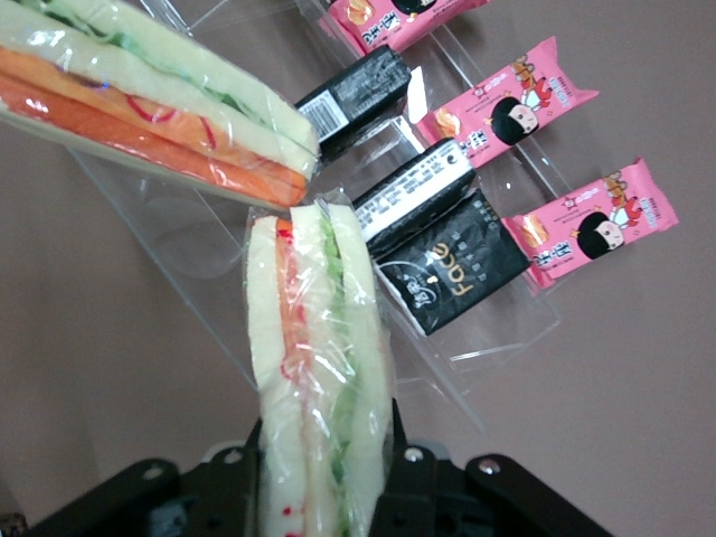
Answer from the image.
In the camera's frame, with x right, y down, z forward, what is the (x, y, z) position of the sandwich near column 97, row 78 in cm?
(-8.6, -6.2, 13.8)
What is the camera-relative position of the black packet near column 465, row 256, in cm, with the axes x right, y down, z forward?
(5.6, -0.7, 23.6)
